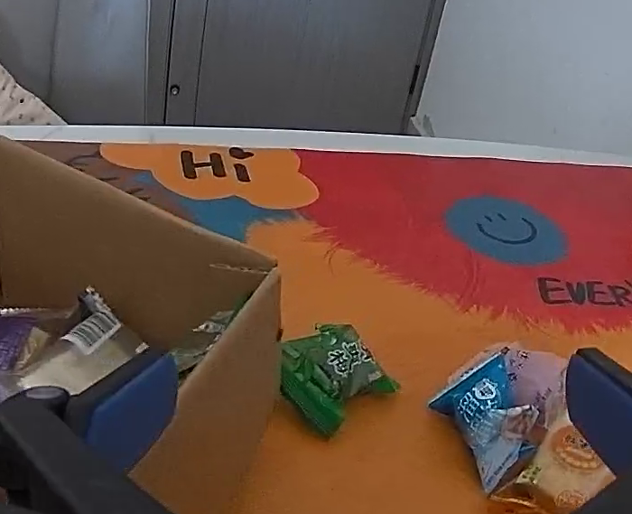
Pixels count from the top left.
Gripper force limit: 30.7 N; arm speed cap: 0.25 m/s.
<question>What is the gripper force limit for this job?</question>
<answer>The gripper force limit is 30.7 N.</answer>
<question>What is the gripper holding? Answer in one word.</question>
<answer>Nothing</answer>
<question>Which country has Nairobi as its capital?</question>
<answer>Kenya</answer>
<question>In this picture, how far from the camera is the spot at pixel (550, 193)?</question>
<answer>543 millimetres</answer>
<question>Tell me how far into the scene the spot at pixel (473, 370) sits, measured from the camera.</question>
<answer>323 millimetres</answer>
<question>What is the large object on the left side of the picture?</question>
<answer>It is an open cardboard box with some packets inside.</answer>
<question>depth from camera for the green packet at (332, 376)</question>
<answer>304 millimetres</answer>
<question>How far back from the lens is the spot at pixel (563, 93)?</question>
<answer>1346 millimetres</answer>
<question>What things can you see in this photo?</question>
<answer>A cardboard box with packets in it, more wrapped packets on a colorful table mat, grey doors, and the gripper's fingers.</answer>
